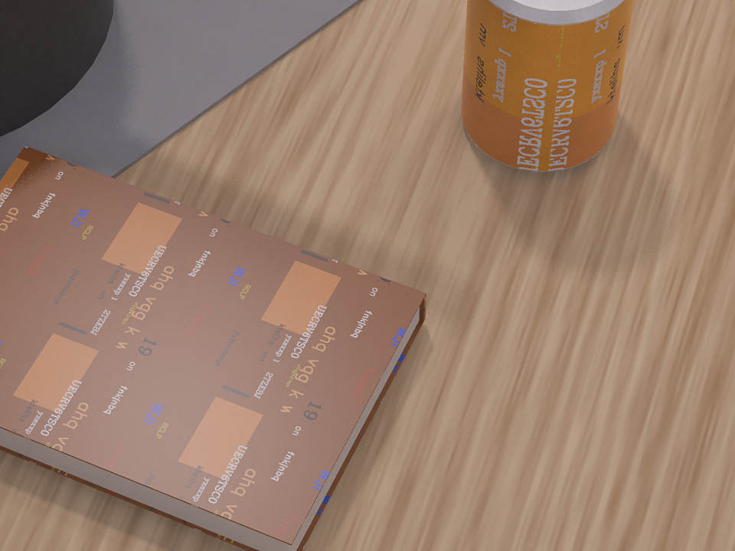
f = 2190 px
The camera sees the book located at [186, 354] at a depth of 94 cm.
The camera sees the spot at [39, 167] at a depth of 100 cm.
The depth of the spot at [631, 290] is 99 cm.
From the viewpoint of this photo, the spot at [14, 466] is 93 cm away.
